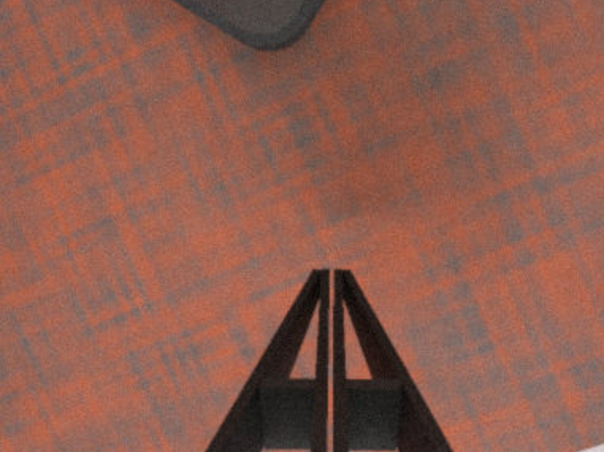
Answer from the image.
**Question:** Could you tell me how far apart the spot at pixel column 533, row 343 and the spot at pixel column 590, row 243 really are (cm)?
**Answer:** Somewhere around 2.6 centimeters.

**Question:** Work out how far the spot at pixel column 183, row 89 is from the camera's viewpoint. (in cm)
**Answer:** The depth is 10.5 centimeters.

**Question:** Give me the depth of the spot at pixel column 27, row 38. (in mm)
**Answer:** Approximately 109 millimeters.

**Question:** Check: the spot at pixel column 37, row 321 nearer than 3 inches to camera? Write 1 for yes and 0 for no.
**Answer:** 0

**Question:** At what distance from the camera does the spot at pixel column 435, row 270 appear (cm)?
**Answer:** It's roughly 10.2 centimeters from the lens.

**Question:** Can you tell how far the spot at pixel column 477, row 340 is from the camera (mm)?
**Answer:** It's about 103 millimeters away.

